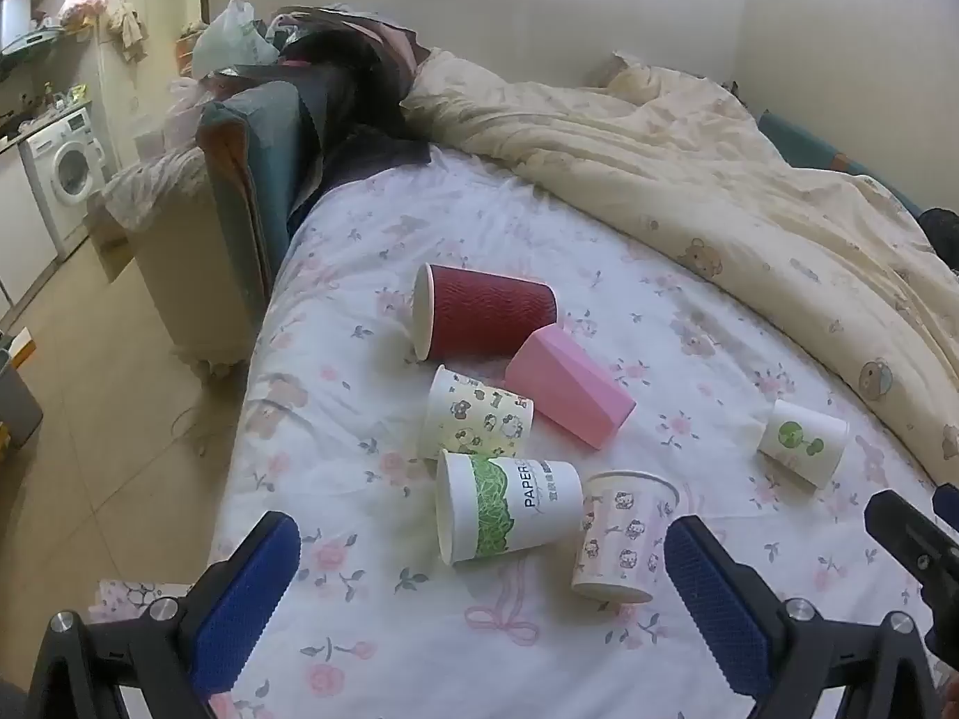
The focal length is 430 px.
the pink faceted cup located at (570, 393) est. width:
5.7 centimetres.
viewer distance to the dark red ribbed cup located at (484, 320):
34.6 centimetres.
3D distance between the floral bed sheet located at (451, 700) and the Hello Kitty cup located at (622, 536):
13.7 centimetres.
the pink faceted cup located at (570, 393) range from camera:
31.6 centimetres.
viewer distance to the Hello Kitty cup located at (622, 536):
22.8 centimetres.
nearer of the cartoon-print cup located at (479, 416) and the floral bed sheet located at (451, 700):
The floral bed sheet.
